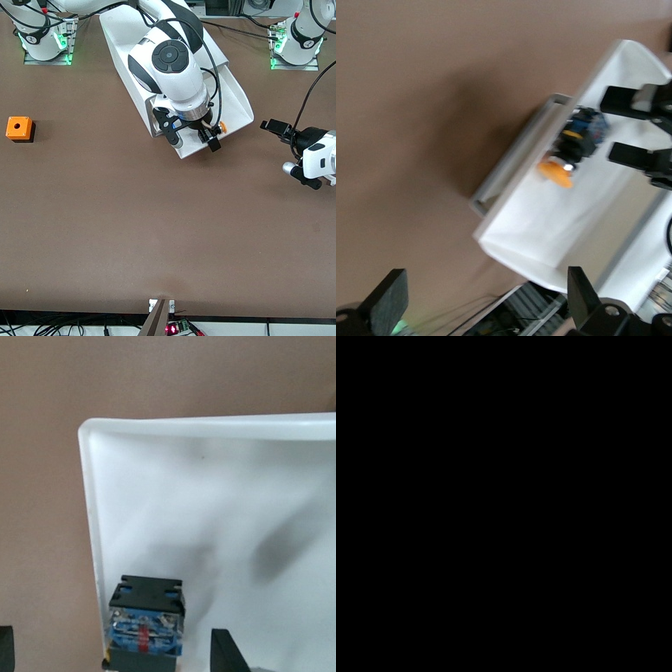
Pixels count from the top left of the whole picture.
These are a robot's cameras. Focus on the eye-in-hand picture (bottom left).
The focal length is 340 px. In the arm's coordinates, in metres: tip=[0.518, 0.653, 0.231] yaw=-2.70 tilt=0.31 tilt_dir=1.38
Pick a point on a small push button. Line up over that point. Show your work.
Small push button: at (145, 630)
Spot straight below the gripper: (116, 631)
Gap right in the picture ~ 0.014 m
Gap up in the picture ~ 0.001 m
Picture right, in the arm's axes = (cos(yaw), sin(yaw)) = (cos(-2.70), sin(-2.70)) = (-0.904, -0.427)
Picture up, in the arm's axes = (-sin(yaw), cos(yaw)) = (0.427, -0.904)
Move = gap right * picture right + gap up * picture up = 0.014 * (-0.904, -0.427) + 0.001 * (0.427, -0.904) = (-0.012, -0.007) m
New position = tip + move = (0.518, 0.653) + (-0.012, -0.007) = (0.506, 0.646) m
Distance to move = sqrt((-0.012)**2 + (-0.007)**2) = 0.014 m
Lined up to begin with (within 0.02 m)? 0.014 < 0.02, so yes
